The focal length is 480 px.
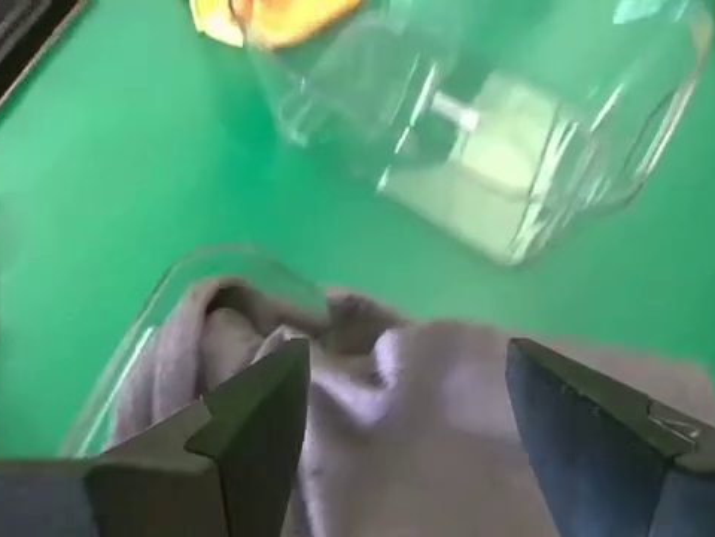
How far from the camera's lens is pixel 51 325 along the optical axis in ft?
1.018

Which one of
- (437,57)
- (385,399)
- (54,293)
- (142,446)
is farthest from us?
(437,57)

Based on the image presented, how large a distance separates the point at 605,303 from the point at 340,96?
24.9cm

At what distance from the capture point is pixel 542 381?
0.286ft

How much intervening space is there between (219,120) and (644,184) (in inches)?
12.91

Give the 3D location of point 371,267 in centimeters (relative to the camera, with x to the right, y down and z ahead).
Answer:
(1.0, 0.0, 33.0)

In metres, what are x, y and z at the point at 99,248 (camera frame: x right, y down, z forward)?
(-0.176, -0.014, 0.330)

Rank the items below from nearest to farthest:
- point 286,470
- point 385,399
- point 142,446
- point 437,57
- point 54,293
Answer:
point 142,446, point 286,470, point 385,399, point 54,293, point 437,57

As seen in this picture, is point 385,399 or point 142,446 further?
point 385,399

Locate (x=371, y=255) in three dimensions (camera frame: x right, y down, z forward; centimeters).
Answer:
(1.0, -0.9, 33.3)

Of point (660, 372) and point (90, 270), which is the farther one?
point (90, 270)

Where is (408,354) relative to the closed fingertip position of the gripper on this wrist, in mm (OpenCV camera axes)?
(6, 11, 65)

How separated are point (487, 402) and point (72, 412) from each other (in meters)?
0.249

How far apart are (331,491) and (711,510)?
13.7 cm

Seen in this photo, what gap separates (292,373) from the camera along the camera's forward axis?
88 mm

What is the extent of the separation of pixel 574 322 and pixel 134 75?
378 millimetres

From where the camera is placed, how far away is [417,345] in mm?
177

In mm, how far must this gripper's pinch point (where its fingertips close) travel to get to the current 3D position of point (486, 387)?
96

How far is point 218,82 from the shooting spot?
38.2cm

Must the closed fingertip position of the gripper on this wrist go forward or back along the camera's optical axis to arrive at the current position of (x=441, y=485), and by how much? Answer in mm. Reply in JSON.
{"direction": "forward", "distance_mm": 68}

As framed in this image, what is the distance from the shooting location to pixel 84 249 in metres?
0.329

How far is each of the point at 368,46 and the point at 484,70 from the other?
0.097m

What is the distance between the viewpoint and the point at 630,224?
0.351 m

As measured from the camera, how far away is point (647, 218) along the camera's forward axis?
13.90 inches

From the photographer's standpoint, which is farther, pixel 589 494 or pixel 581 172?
pixel 581 172

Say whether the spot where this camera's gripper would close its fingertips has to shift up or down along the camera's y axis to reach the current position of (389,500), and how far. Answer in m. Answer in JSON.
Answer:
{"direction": "down", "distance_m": 0.063}

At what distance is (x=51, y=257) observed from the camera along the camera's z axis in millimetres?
327
